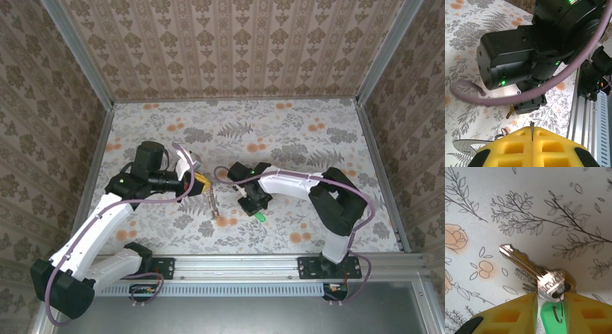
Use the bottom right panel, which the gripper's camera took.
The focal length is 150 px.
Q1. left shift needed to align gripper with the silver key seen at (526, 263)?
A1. yes

